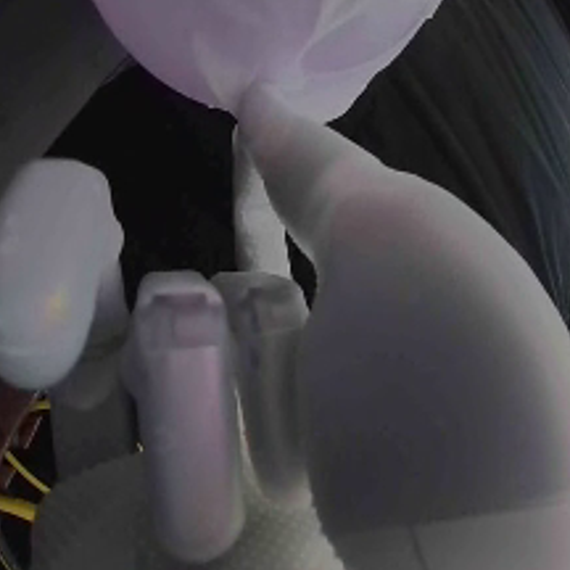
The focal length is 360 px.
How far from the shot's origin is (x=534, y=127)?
1.174m

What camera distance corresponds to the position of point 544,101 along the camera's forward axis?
1.266 m

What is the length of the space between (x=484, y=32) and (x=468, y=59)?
218 mm

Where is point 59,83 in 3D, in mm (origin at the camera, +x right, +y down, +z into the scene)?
(-156, -104, 199)

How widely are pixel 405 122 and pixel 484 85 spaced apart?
0.474 metres

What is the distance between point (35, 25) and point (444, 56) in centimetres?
109.8

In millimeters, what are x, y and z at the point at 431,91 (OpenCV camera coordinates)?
(410, -437, 883)

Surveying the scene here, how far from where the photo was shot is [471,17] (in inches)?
40.57

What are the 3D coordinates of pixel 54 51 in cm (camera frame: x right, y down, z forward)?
(-14.5, -10.9, 17.4)

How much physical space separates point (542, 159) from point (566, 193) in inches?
9.81

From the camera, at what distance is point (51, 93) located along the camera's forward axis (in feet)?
0.650

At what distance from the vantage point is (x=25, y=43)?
14.7 centimetres

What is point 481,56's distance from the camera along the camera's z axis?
1032 mm

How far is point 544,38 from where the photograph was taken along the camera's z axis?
138.1cm

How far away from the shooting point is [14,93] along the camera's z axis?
0.536ft

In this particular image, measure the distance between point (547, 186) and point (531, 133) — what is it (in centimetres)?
19.2

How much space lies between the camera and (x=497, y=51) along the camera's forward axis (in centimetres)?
109.7

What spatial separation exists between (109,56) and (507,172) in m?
1.218
